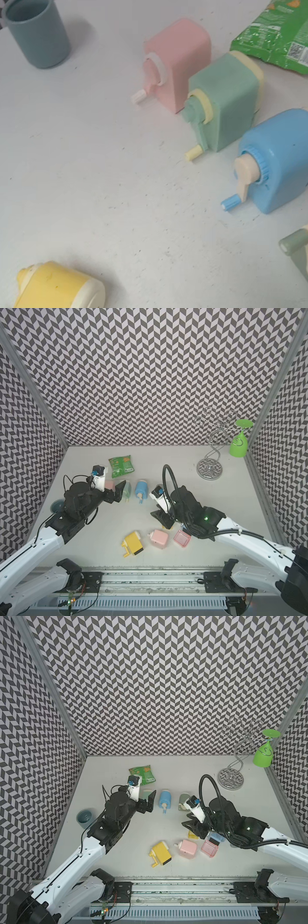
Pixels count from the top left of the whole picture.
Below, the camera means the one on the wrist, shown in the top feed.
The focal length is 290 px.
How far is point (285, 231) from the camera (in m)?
0.292
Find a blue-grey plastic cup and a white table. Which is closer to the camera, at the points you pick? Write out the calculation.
Blue-grey plastic cup: at (36, 30), depth ≈ 41.2 cm
White table: at (153, 193), depth ≈ 33.1 cm
Depths: 33.1 < 41.2
Answer: white table
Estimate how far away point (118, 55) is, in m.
0.443
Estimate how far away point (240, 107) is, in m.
0.301
